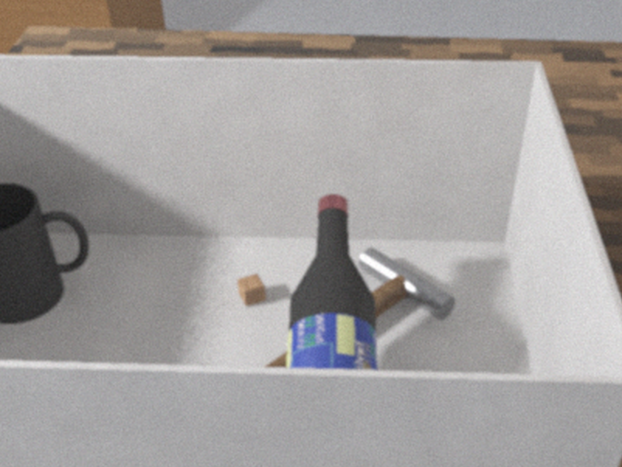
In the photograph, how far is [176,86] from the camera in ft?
2.64

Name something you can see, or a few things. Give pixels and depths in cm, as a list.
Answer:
- block (252, 289): 81.8 cm
- mug (14, 256): 77.1 cm

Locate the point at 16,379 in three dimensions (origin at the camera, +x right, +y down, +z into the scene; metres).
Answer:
(-0.177, 0.088, 0.487)

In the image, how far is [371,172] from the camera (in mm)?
855

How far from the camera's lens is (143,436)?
0.52 m

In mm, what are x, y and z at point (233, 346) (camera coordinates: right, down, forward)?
(-75, 111, 786)

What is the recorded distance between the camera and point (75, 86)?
811mm

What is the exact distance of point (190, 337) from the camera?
2.614ft

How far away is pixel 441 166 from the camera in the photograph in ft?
2.77

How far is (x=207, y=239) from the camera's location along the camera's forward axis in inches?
36.10

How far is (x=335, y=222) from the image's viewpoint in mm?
755

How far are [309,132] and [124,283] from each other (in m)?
0.25
